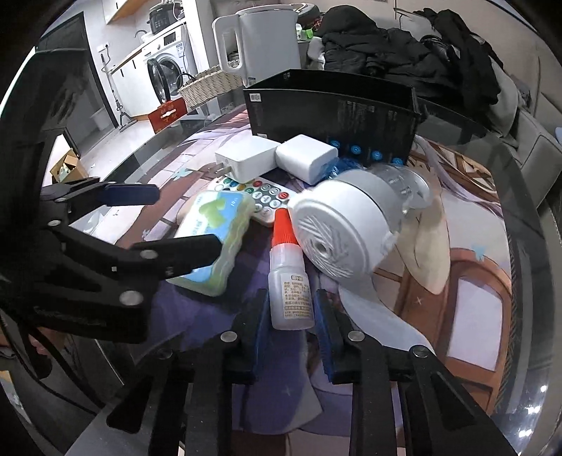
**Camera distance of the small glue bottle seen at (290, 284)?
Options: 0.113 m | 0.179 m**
0.113 m

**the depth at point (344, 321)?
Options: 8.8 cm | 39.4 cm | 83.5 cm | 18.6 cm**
8.8 cm

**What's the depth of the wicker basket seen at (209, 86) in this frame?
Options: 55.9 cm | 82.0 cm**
82.0 cm

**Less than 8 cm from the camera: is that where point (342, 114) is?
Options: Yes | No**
No

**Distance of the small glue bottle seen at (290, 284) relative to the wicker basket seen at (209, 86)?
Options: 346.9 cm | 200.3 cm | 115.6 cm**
115.6 cm

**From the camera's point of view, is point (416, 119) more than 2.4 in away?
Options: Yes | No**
Yes

